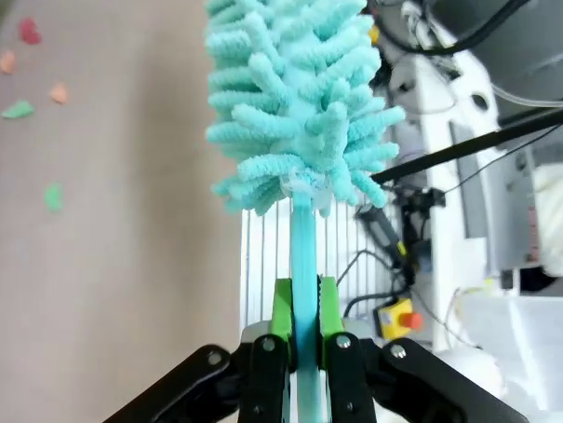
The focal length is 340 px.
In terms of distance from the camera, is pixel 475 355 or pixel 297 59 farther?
pixel 475 355

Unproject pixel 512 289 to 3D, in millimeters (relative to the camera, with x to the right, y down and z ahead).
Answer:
(708, 237, 848)

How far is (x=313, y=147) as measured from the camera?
0.363 ft

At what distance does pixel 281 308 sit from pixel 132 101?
373 millimetres

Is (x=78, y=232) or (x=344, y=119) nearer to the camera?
(x=344, y=119)

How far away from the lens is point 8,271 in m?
0.281

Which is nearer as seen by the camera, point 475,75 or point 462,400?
point 462,400

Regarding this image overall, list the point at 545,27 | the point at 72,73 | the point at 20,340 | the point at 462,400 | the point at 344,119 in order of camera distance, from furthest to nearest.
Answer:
the point at 545,27 → the point at 72,73 → the point at 20,340 → the point at 344,119 → the point at 462,400

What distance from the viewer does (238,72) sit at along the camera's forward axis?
0.109m

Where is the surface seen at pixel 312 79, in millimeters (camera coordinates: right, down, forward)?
(10, -45, 108)

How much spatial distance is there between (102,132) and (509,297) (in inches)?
26.72

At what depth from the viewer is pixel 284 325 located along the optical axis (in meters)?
0.115

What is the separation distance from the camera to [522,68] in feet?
7.111

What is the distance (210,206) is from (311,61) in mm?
339

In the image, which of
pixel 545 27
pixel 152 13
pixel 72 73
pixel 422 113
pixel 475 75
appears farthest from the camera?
pixel 545 27

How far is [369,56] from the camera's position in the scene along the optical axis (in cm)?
10.8

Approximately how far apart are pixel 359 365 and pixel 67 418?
385 mm

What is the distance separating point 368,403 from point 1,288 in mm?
387

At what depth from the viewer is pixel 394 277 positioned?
78.1 centimetres

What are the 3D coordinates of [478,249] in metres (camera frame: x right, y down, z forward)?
(0.544, 0.103, 0.819)

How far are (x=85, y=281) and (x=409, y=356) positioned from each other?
0.355m

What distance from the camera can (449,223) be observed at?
2.537 ft

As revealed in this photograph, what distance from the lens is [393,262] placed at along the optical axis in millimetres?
784
